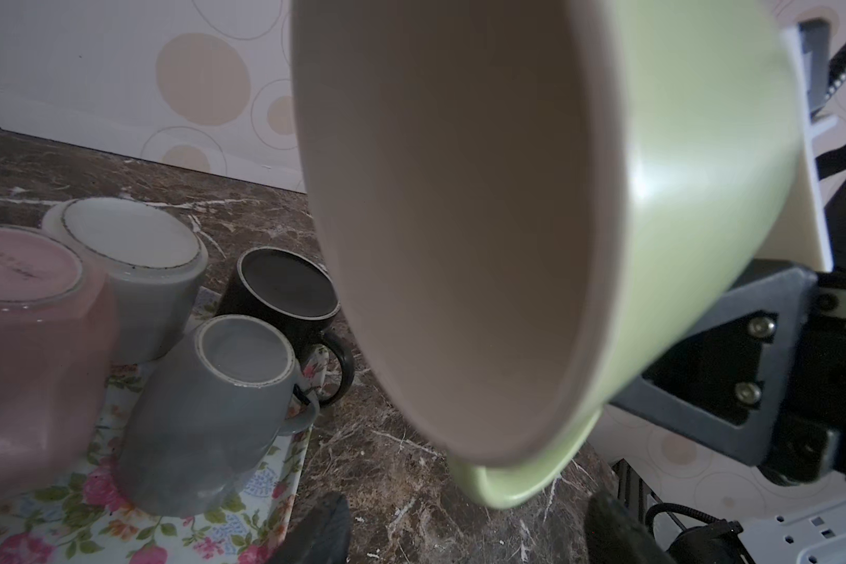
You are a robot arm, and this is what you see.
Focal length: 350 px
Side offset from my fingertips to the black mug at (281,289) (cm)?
Left by 14 cm
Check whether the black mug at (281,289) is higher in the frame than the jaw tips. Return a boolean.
True
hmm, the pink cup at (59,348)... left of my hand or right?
Left
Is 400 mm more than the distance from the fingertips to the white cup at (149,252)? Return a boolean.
True
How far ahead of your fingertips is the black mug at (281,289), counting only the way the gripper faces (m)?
0.18 m
